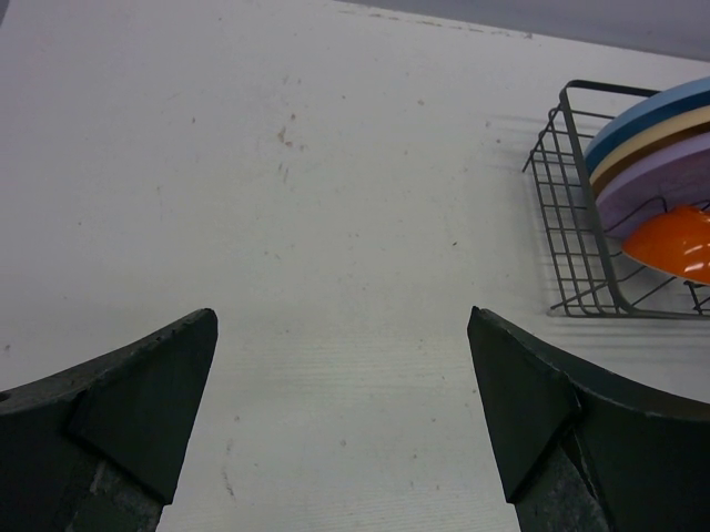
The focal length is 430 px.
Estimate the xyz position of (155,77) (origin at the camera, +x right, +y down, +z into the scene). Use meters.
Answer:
(-0.225, -0.210, 0.467)

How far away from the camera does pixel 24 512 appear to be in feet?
0.220

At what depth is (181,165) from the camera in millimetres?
435

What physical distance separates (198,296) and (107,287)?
0.254 feet

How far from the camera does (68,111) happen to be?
430 mm

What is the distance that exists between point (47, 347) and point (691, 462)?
0.423 m

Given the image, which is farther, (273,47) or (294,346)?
(273,47)

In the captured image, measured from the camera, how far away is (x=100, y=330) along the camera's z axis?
0.363 metres

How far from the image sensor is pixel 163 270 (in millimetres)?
393

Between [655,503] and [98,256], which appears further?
[98,256]

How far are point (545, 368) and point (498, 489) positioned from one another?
347 millimetres

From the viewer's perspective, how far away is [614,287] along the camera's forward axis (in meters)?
0.373

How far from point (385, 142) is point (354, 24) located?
0.613ft

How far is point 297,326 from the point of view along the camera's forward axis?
1.314 ft

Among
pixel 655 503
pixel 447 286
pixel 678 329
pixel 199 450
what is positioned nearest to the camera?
pixel 655 503

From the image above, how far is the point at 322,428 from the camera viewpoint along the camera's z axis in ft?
1.223

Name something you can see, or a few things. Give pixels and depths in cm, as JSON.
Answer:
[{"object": "orange bowl", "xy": [671, 245], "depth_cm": 41.2}]

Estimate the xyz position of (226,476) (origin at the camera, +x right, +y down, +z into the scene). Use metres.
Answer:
(-0.109, 0.166, 0.344)
